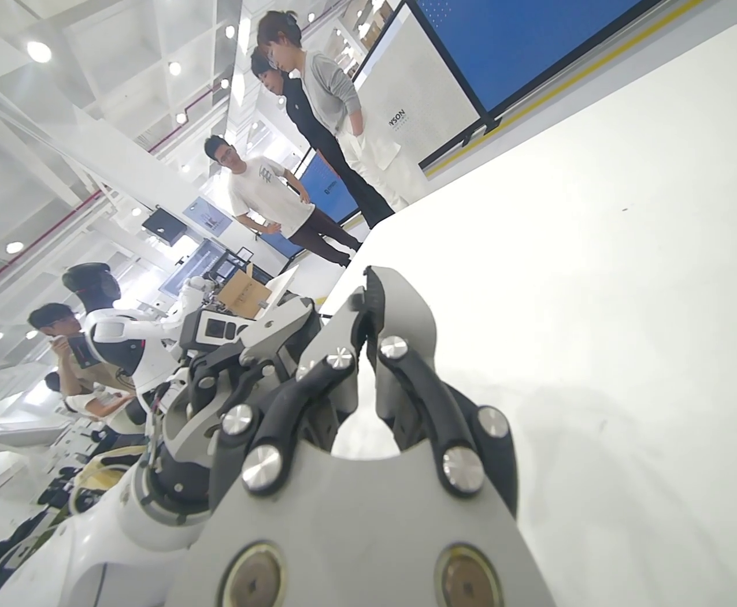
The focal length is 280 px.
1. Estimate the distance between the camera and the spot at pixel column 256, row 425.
7.3 centimeters
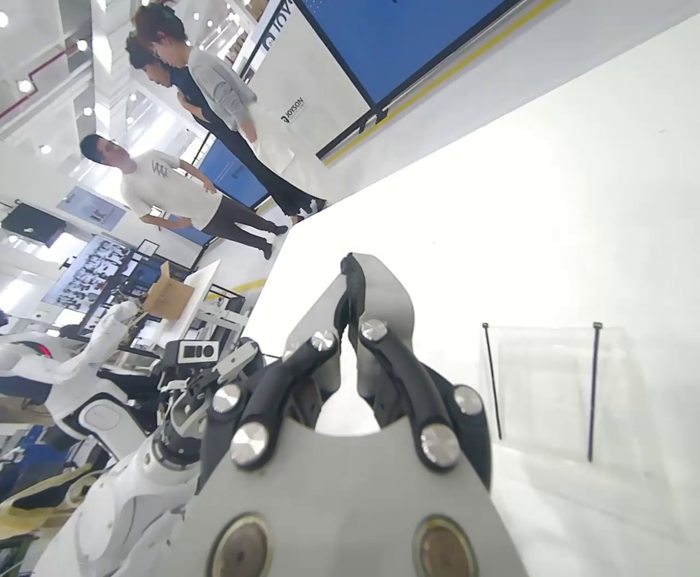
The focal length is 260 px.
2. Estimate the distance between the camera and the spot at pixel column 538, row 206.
29.2 centimeters
